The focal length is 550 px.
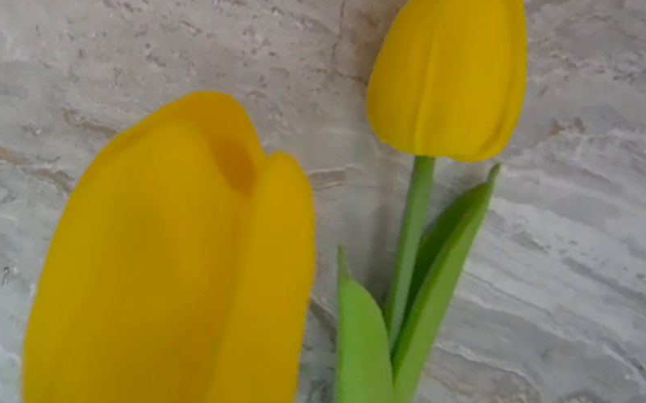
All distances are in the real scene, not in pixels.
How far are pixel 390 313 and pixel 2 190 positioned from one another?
11.0 cm

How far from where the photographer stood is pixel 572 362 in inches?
8.52

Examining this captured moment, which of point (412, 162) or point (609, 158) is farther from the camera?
point (609, 158)

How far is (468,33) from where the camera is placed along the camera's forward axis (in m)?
0.134

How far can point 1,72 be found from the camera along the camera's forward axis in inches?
4.61

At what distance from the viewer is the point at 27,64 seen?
0.391ft

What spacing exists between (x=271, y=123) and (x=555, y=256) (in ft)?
0.328

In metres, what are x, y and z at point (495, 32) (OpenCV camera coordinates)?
(0.036, -0.036, 0.135)

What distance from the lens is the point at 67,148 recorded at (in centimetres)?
13.0

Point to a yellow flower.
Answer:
(172,311)

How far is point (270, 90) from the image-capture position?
14.8 cm

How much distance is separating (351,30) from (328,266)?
2.50 inches

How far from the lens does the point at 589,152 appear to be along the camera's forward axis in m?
0.195

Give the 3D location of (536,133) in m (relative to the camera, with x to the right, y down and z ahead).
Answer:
(0.058, -0.021, 0.185)

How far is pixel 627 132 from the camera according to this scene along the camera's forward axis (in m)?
0.198
